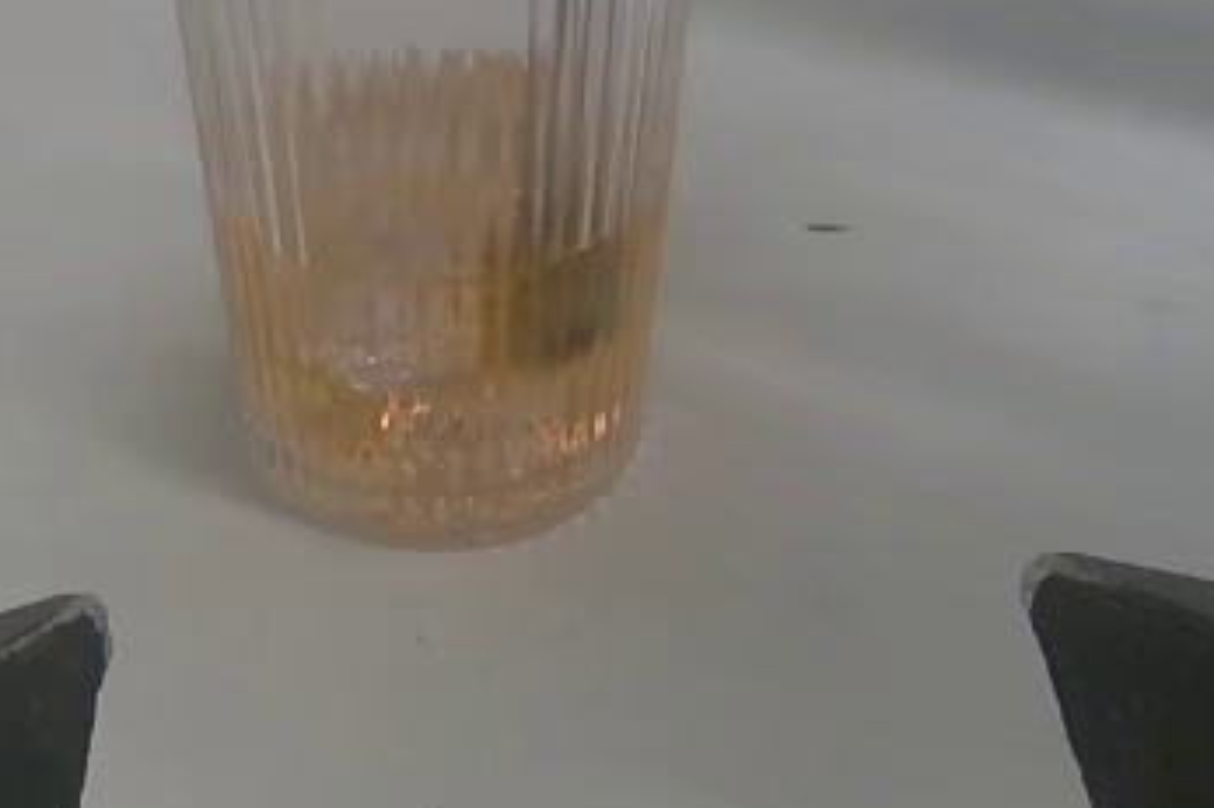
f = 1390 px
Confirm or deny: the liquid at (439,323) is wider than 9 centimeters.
nope
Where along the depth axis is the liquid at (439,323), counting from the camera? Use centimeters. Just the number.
19.0
